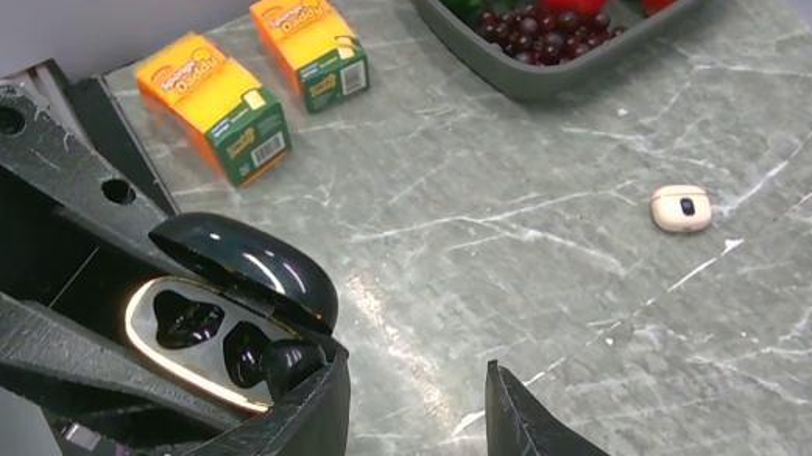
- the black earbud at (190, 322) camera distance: 0.16 meters.
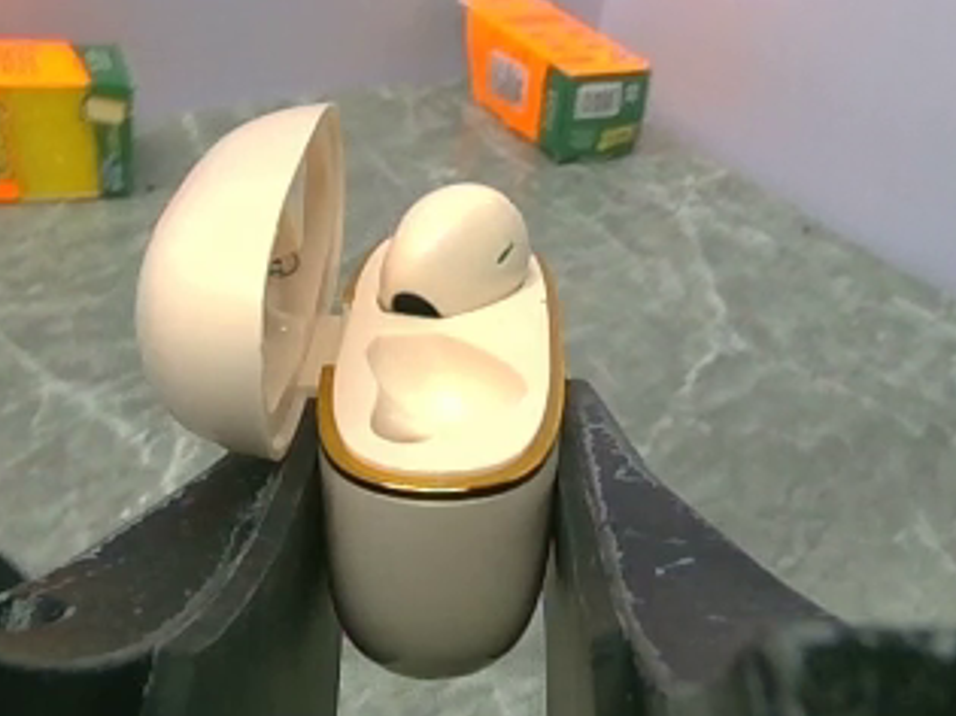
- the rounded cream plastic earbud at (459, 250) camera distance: 0.13 meters.
